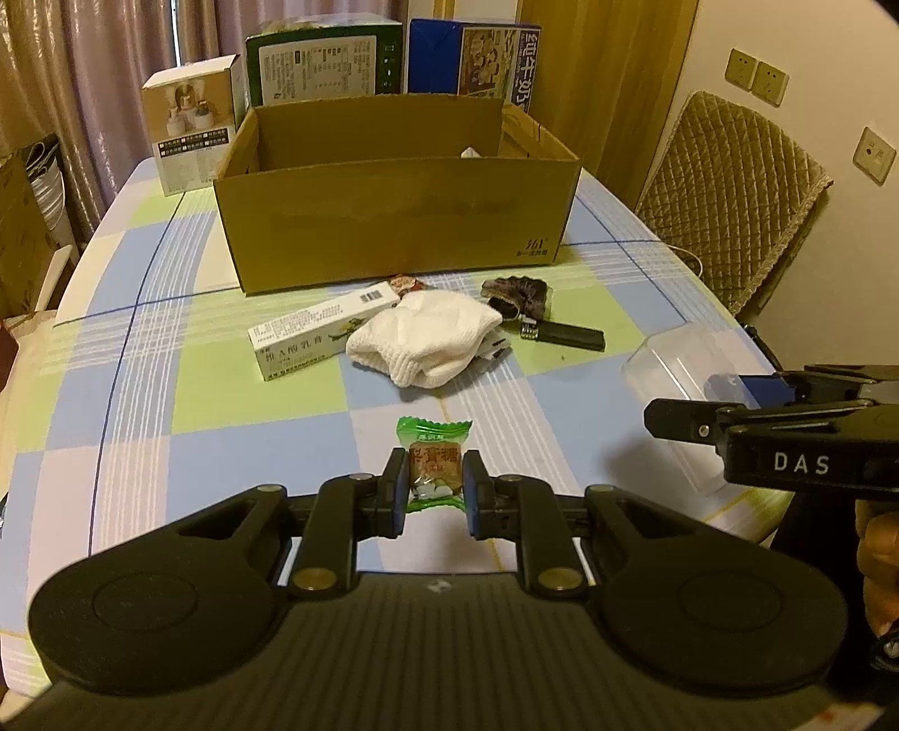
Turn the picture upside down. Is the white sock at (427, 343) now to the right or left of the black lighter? right
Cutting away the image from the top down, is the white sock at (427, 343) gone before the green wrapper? yes
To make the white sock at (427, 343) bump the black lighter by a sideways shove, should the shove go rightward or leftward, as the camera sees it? rightward
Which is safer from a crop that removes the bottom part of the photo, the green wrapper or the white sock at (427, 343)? the white sock
